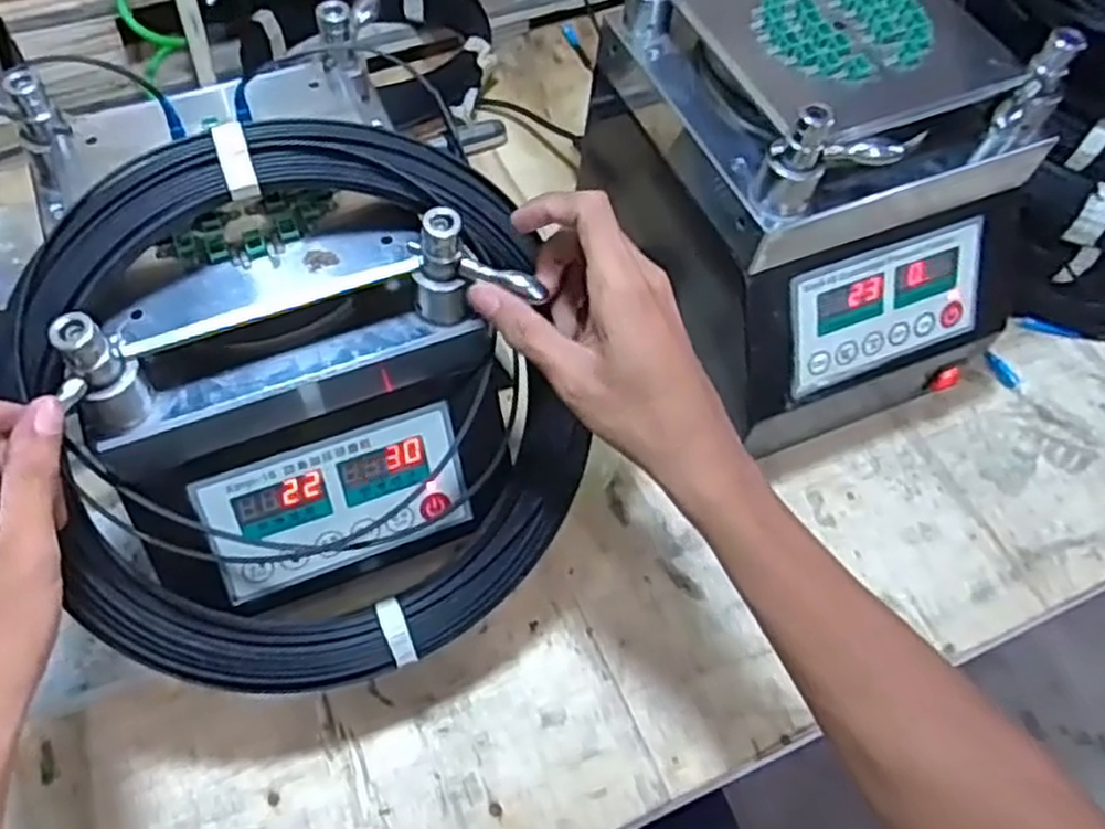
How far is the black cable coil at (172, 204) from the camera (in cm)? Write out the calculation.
Opposite edges: (2, 397), (553, 397)
Real size ≈ 29.9 cm
Size in pixels = 553 - 2 = 551 px
Focal length ≈ 840 px
Distance = focal length * real size / size in pixels = 840 * 29.9 / 551 = 45.6 cm
